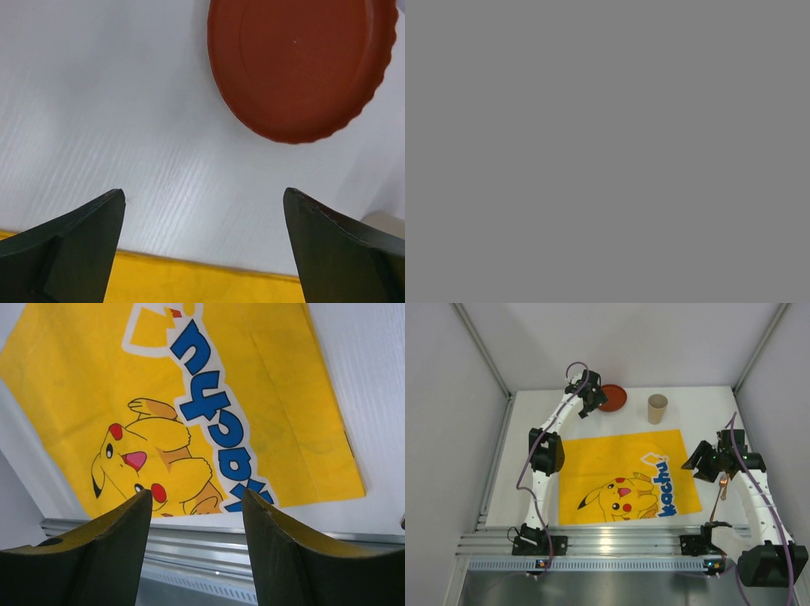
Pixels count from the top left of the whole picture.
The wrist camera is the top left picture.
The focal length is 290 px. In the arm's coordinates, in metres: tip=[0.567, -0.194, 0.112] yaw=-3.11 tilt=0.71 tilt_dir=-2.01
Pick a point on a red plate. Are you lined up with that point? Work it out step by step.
Red plate: pixel (300, 57)
Where the gripper would land if lowered straight down: (165, 158)
Error right in the picture ≈ 0.117 m
Error up in the picture ≈ 0.078 m
Picture right, in the arm's axes = (cos(yaw), sin(yaw)) = (cos(-3.11), sin(-3.11)) = (-1.000, -0.032)
Picture up, in the arm's axes = (-sin(yaw), cos(yaw)) = (0.032, -1.000)
Move = error right * picture right + error up * picture up = 0.117 * (-1.000, -0.032) + 0.078 * (0.032, -1.000) = (-0.115, -0.082) m
New position = tip + move = (0.567, -0.194) + (-0.115, -0.082) = (0.452, -0.276) m
Length of the move = sqrt((-0.115)^2 + (-0.082)^2) = 0.141 m
Lined up (within 0.02 m)? 0.141 >= 0.02, so no
